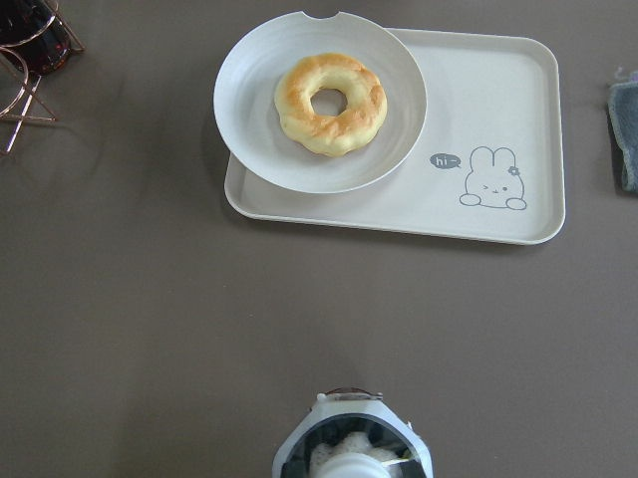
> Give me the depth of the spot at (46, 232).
about 440 mm
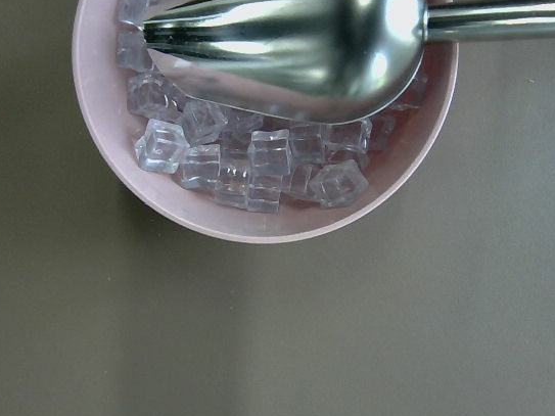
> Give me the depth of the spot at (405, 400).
about 338 mm
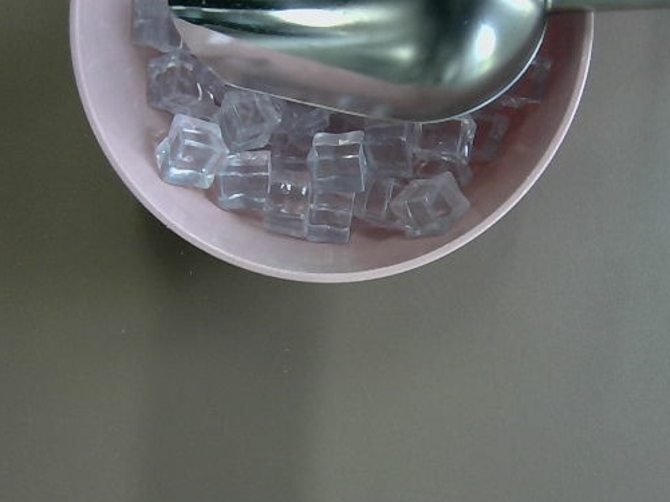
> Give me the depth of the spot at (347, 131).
about 278 mm
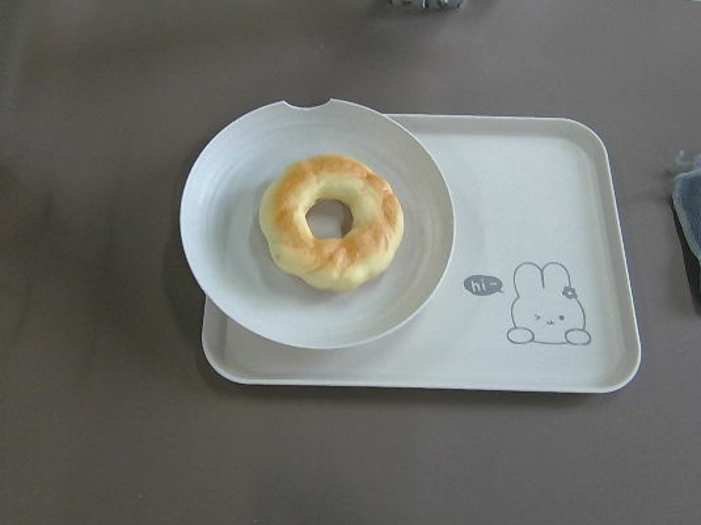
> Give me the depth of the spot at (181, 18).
about 554 mm
